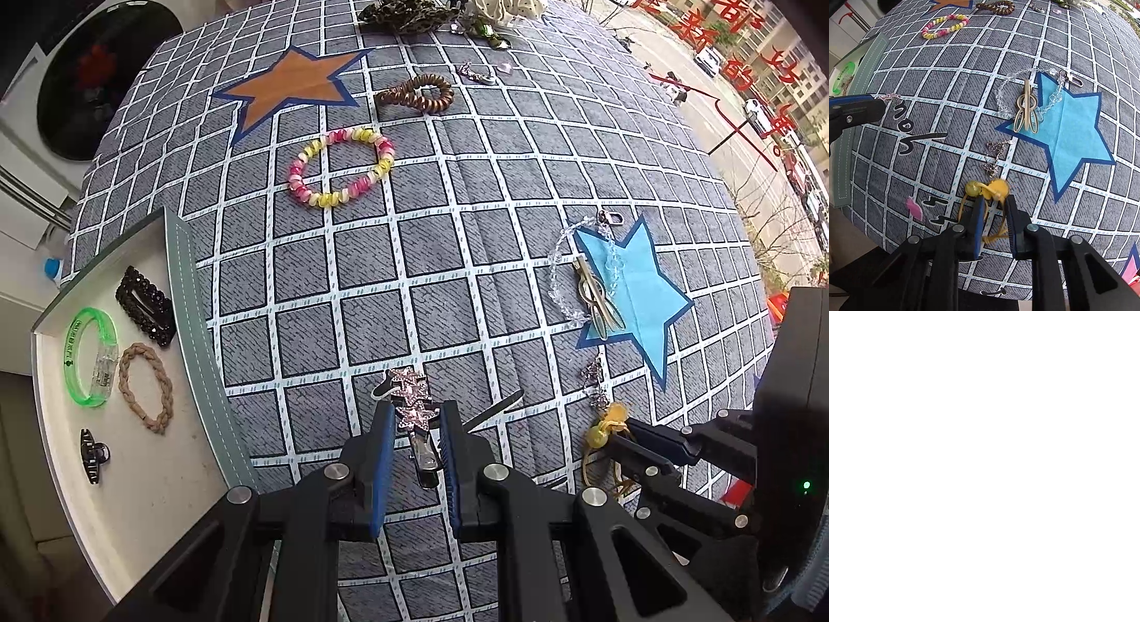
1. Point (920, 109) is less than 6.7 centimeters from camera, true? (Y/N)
N
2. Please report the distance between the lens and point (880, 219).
12.5 centimeters
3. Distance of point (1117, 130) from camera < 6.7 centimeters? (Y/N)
N
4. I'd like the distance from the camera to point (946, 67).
13.1 centimeters
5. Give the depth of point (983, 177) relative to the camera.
11.7 centimeters
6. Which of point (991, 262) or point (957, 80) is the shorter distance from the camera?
Point (991, 262)
